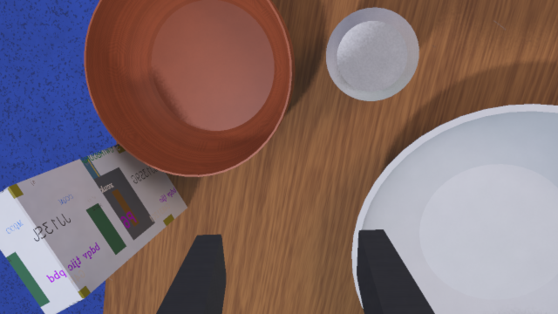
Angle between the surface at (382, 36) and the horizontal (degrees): 0
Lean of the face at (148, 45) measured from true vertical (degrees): 46
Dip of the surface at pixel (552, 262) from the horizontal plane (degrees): 0
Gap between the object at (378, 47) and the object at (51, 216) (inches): 5.8
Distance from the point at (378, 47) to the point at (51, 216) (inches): 6.9
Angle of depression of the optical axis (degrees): 73
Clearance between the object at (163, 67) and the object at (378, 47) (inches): 0.8
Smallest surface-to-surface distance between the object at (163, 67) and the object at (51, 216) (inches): 0.5
